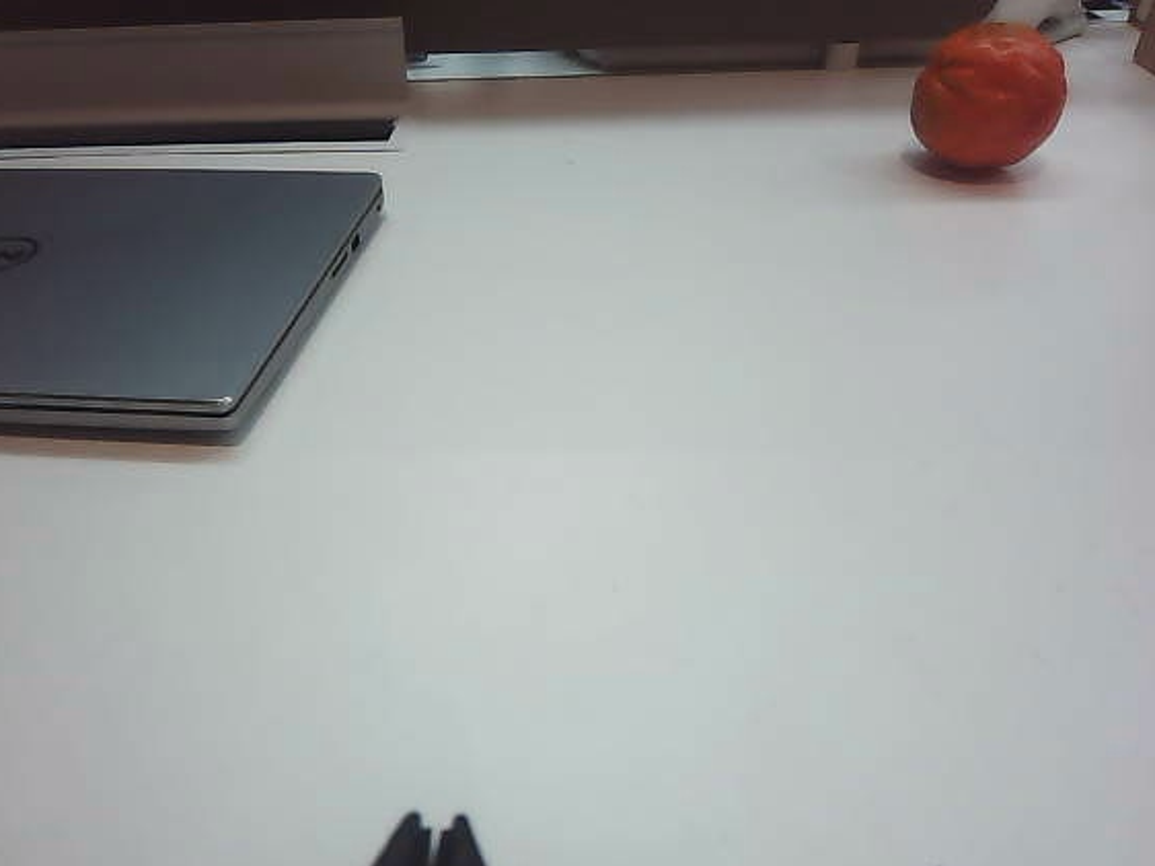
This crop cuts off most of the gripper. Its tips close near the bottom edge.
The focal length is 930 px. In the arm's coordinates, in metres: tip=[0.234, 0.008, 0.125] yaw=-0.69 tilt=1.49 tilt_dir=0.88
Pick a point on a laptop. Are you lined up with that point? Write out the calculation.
Laptop: at (54, 299)
Going straight down, the gripper lands: below the picture
Error right in the picture ≈ -0.202 m
Error up in the picture ≈ 0.318 m
Picture right, in the arm's axes = (cos(yaw), sin(yaw)) = (cos(-0.69), sin(-0.69)) = (0.771, -0.637)
Picture up, in the arm's axes = (-sin(yaw), cos(yaw)) = (0.637, 0.771)
Move = error right × picture right + error up × picture up = -0.202 × (0.771, -0.637) + 0.318 × (0.637, 0.771) = (0.047, 0.374) m
New position = tip + move = (0.234, 0.008) + (0.047, 0.374) = (0.281, 0.382) m
Length of the move = √(0.047² + 0.374²) = 0.377 m
Lined up (within 0.02 m)? 0.377 ≥ 0.02, so no
